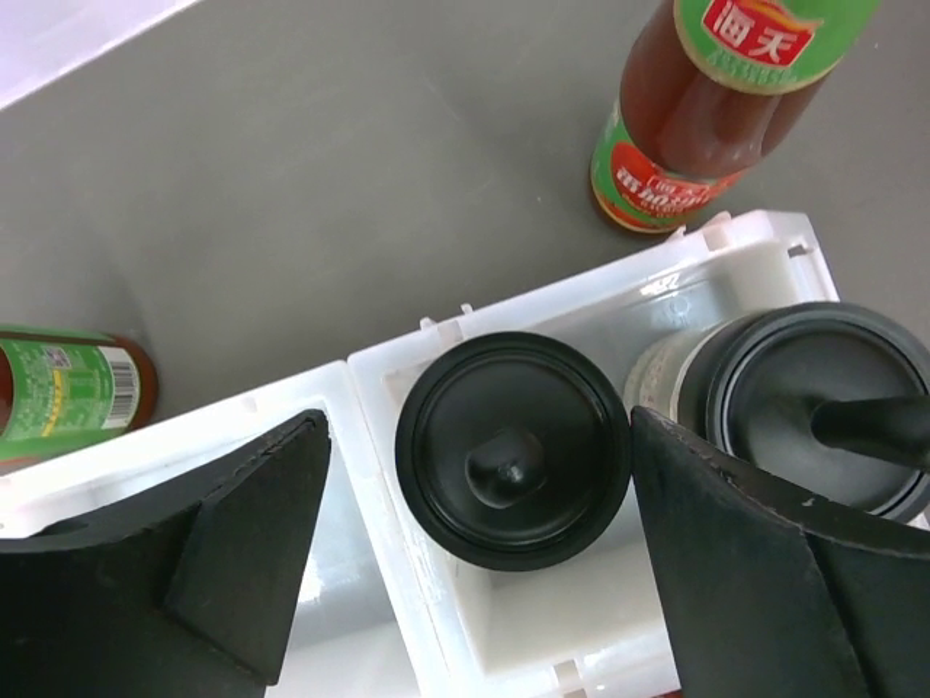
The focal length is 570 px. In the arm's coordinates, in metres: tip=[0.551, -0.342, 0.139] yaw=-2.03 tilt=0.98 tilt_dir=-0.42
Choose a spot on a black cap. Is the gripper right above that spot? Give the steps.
Black cap: at (512, 444)
Where the gripper would land: (475, 422)
Error right in the picture ≈ 0.010 m
Error up in the picture ≈ -0.004 m
Picture right, in the arm's axes = (cos(yaw), sin(yaw)) = (cos(-2.03), sin(-2.03)) = (-0.443, -0.896)
Picture up, in the arm's axes = (-sin(yaw), cos(yaw)) = (0.896, -0.443)
Move = error right × picture right + error up × picture up = 0.010 × (-0.443, -0.896) + (-0.004) × (0.896, -0.443) = (-0.008, -0.007) m
Target = tip + move = (0.551, -0.342) + (-0.008, -0.007) = (0.543, -0.349) m
Distance to move = √((-0.008)² + (-0.007)²) = 0.011 m
Lined up (within 0.02 m)? 0.011 < 0.02, so yes
